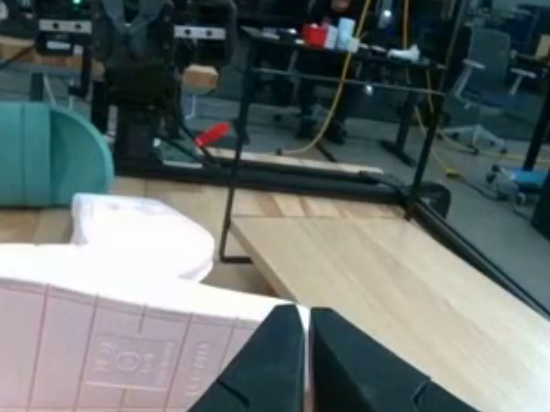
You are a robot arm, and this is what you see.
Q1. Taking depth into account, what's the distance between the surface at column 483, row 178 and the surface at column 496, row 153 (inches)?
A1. 26.3 in

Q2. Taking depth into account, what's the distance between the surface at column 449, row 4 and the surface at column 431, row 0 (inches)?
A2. 6.5 in

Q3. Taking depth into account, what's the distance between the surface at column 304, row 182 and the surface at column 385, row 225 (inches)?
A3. 8.6 in

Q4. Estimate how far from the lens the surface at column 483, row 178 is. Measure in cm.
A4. 457.2 cm

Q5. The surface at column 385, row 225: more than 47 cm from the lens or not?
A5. yep

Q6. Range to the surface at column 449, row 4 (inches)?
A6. 188.6 in

